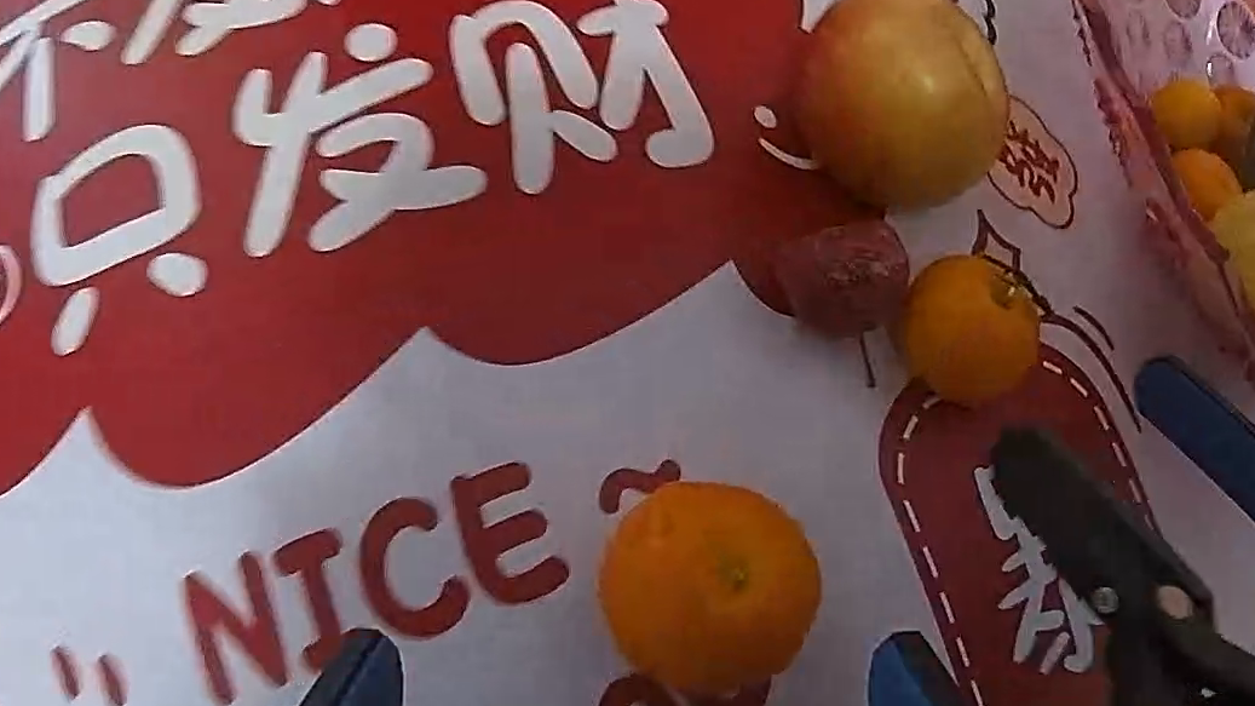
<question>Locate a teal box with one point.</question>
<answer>Teal box not visible</answer>
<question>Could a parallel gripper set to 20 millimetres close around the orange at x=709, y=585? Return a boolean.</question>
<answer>False</answer>
